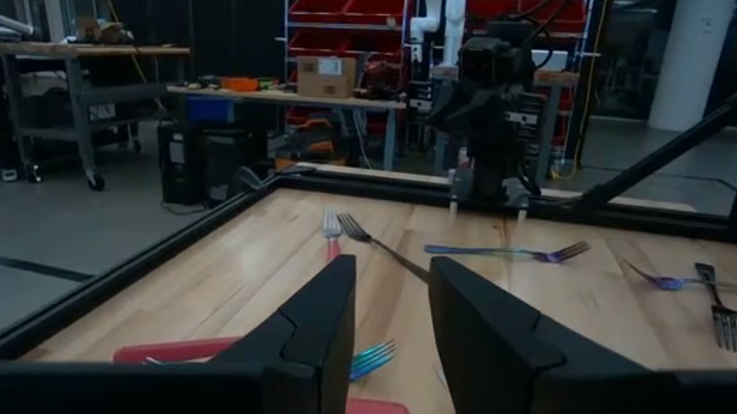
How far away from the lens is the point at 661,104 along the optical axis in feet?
15.51

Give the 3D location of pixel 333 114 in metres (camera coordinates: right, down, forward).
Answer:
(-0.257, -0.670, 3.304)

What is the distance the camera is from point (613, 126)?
5341mm

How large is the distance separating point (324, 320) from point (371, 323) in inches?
14.76

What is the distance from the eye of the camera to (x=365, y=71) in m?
2.99

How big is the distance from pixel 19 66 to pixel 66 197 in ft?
3.57

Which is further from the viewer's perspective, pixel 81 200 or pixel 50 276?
pixel 81 200

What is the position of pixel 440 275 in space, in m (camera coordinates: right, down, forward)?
(0.015, 0.014, 0.095)

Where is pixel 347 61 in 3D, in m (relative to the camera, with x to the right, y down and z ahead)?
(-0.130, -0.893, 2.778)

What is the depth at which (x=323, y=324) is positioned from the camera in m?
0.07

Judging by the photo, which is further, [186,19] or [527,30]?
[186,19]

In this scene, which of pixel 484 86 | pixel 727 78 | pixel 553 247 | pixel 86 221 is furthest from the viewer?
pixel 727 78

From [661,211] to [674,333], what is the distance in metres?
0.36

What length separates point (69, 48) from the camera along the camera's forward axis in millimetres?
3096

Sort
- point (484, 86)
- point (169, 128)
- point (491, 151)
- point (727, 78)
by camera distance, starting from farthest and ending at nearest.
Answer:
point (727, 78) → point (169, 128) → point (491, 151) → point (484, 86)

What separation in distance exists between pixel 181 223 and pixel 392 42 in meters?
2.33

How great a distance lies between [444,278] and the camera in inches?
3.66

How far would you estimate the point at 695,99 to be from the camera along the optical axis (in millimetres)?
4611

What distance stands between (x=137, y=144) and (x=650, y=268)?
4519mm

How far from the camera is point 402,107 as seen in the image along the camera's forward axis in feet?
8.88

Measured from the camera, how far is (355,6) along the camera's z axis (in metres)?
4.11

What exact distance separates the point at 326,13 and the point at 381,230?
391.7cm

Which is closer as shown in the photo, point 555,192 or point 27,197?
point 555,192
